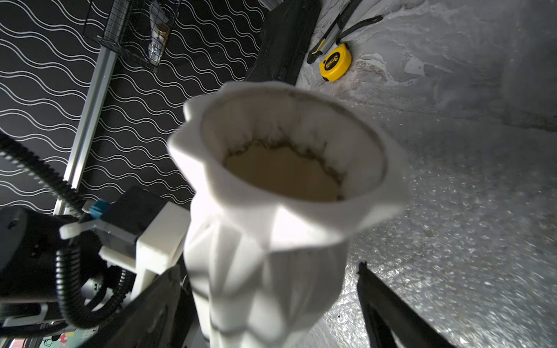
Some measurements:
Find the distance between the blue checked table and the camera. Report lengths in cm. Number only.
no blue checked table visible
The yellow tape measure is how far from the camera (cm)? Number only.
36.8
please estimate depth for the spot at pixel column 376, row 55
Report lengths in cm. Number only.
33.0
how far is it the spot at pixel column 266, row 71 to the spot at pixel column 427, row 223
Report lengths in cm. Number only.
45.4
